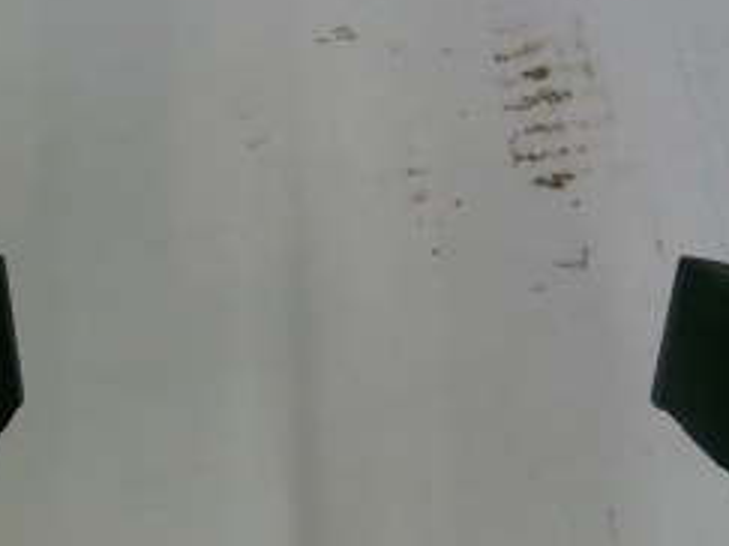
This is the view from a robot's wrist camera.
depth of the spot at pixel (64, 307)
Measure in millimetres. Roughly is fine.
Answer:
roughly 236 mm
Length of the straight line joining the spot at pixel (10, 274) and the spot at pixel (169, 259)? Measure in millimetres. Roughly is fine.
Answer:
roughly 62 mm
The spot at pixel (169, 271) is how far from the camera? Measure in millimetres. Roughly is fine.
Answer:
roughly 243 mm
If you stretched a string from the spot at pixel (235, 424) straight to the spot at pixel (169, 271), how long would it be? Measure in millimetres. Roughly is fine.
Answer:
roughly 63 mm
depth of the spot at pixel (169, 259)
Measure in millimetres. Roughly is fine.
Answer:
roughly 244 mm
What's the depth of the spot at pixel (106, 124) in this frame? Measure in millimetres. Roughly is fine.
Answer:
roughly 247 mm
